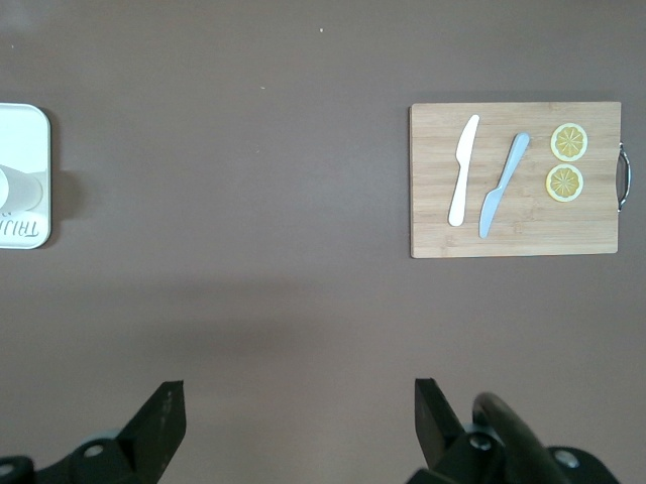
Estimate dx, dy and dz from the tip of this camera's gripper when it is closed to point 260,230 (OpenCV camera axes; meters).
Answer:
(-0.090, -0.081, 0.451)

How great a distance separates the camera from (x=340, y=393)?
63.1 cm

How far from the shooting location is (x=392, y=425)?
635 mm

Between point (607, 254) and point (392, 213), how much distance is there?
0.359m

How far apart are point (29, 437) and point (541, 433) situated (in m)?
0.832

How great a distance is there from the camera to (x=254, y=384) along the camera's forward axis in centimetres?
62.6

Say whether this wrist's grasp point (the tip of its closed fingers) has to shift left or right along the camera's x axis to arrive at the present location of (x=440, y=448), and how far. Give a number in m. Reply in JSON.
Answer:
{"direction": "right", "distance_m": 0.045}

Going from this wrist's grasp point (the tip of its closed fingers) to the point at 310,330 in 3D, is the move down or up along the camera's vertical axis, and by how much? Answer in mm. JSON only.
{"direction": "down", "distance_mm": 79}

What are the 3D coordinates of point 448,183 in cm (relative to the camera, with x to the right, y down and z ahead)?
(19.1, -9.4, 60.3)

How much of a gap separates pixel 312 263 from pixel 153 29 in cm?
43.6

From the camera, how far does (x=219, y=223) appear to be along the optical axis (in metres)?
0.612

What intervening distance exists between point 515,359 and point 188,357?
53.0 cm

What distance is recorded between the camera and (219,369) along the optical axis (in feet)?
2.046

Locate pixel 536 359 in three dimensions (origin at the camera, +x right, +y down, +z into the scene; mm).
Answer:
(347, 190, 636)

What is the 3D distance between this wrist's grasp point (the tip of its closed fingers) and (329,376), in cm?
49.0

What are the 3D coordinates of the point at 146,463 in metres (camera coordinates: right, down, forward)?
(-0.054, 0.067, 0.117)

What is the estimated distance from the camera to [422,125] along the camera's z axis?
599mm

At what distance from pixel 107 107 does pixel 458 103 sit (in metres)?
0.542

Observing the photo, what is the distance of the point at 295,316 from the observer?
623mm

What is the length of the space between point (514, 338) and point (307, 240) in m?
0.373

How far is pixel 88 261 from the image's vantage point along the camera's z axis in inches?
24.03

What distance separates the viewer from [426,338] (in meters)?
0.630
